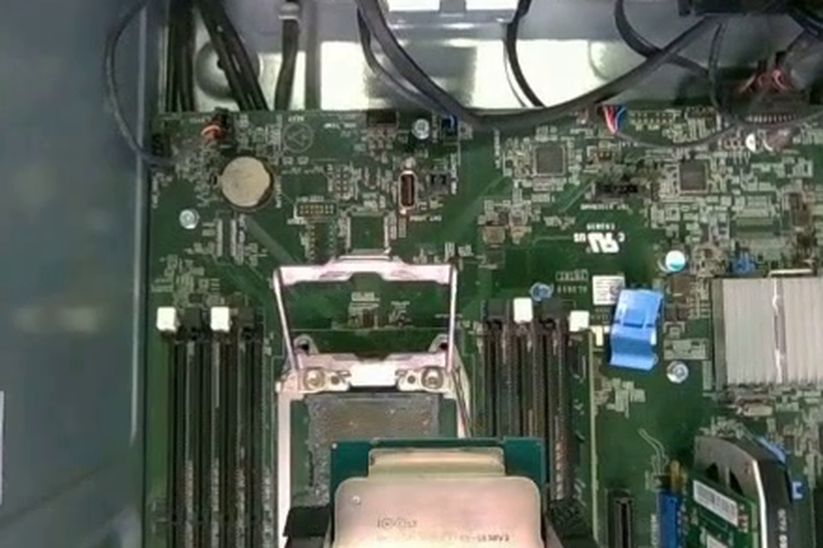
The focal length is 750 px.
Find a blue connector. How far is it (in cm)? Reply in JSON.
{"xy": [636, 309], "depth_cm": 29.1}
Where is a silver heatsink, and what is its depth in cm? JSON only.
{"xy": [775, 324], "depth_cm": 28.5}
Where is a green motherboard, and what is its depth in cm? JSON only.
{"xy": [558, 217], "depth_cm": 29.9}
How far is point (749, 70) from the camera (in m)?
0.312
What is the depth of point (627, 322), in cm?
29.2
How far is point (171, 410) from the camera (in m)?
0.290
